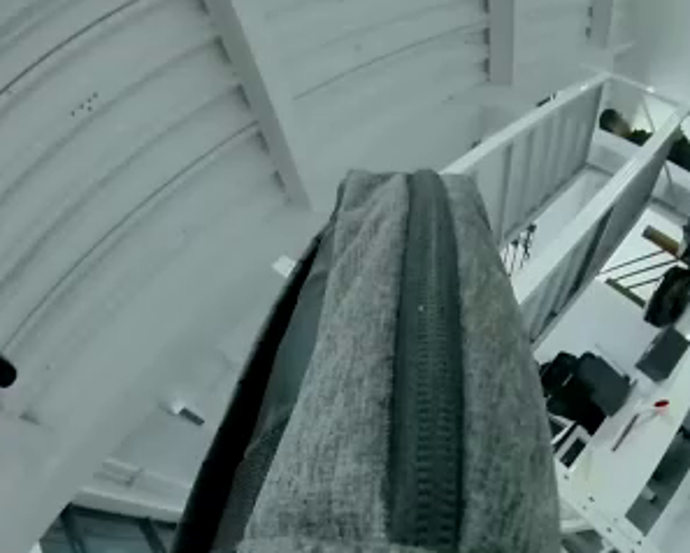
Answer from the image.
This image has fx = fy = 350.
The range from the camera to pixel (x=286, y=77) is 1.5 m.
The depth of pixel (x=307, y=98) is 1.7 m.
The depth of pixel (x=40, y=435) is 1.3 m.
